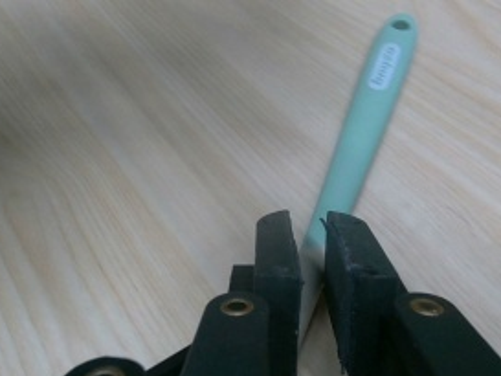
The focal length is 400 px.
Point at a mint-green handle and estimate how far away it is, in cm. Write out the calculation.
Location: (388, 61)
Edge pixels: (344, 125), (380, 138)
Size in pixels = √((380 − 344)² + (138 − 125)²) = 38 px
Real size ≈ 1.3 cm
Depth = focal length × real size / size in pixels = 400 × 1.3 / 38 = 13.7 cm
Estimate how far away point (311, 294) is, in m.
0.096
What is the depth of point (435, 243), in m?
0.119
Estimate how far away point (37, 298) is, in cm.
11.7
